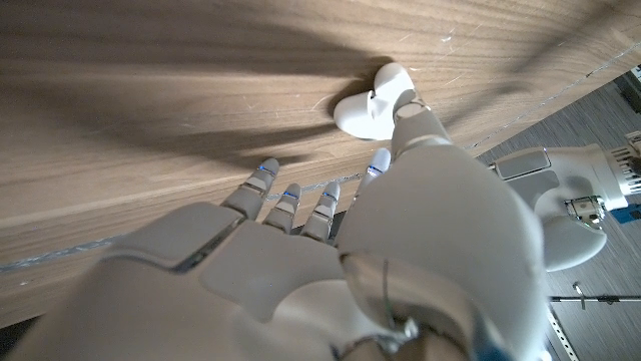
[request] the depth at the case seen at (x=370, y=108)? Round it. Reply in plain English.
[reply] That's 5 inches.
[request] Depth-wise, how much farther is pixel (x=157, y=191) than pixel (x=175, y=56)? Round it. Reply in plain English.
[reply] My estimate is 3 inches.
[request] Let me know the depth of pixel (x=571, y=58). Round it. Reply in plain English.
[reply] Looks like 10 inches.
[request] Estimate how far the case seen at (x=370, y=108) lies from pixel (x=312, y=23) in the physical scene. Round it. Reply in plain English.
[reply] Approximately 2 inches.
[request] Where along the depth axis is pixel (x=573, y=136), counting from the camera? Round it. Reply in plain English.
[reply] About 52 inches.
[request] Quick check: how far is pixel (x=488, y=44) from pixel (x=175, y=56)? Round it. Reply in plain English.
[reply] That's roughly 8 inches.
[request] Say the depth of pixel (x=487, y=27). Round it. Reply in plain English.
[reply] It's about 6 inches away.
